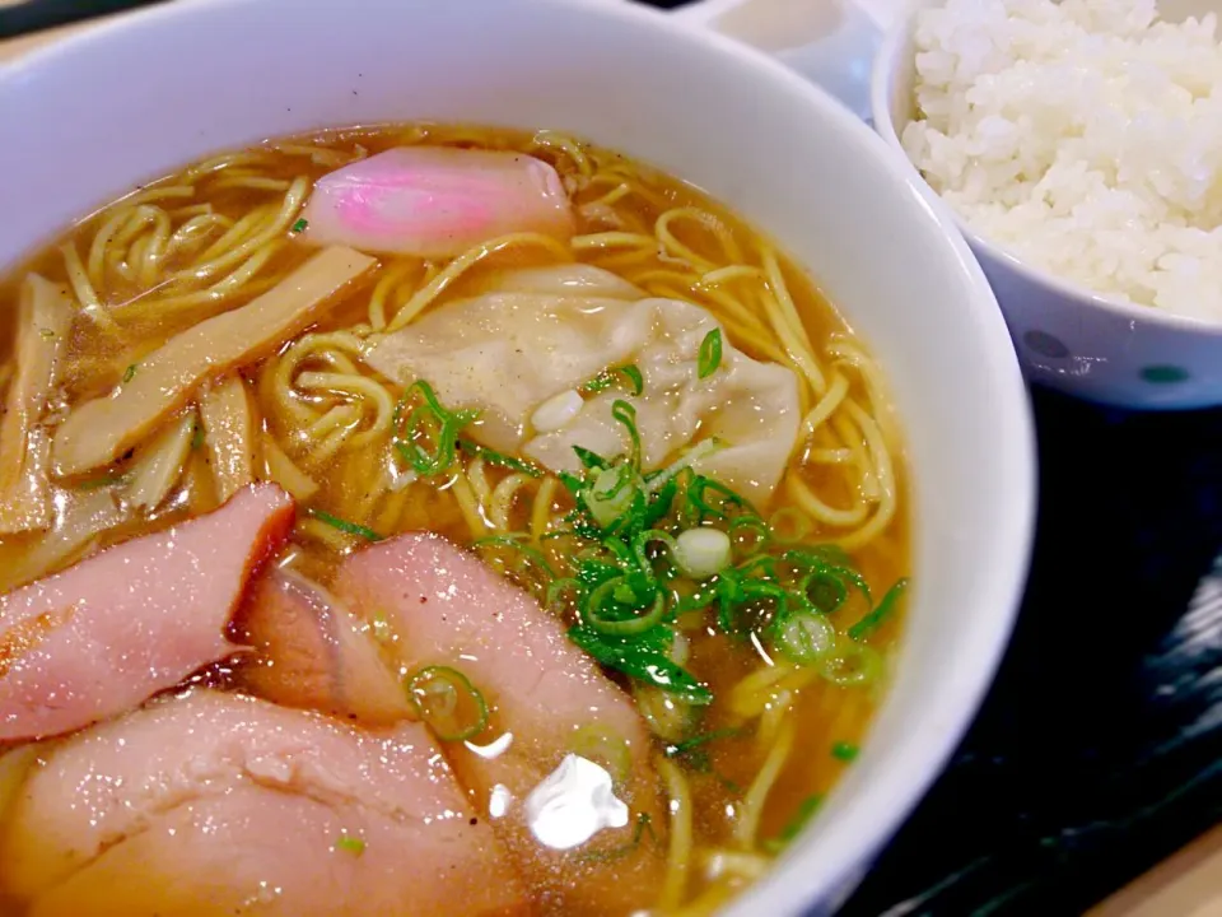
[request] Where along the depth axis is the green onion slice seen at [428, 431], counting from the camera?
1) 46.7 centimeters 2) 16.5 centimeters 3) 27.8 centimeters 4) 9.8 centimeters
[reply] 3) 27.8 centimeters
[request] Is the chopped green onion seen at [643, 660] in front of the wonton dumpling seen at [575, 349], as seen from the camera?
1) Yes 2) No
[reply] 1) Yes
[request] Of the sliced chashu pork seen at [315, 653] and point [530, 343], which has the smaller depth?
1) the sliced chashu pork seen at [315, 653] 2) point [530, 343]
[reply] 1) the sliced chashu pork seen at [315, 653]
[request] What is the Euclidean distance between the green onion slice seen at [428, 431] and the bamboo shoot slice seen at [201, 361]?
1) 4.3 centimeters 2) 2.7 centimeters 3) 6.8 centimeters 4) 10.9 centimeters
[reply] 1) 4.3 centimeters
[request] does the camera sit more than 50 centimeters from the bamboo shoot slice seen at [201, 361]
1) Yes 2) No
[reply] 2) No
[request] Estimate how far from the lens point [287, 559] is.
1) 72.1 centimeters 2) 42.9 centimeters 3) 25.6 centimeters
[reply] 3) 25.6 centimeters
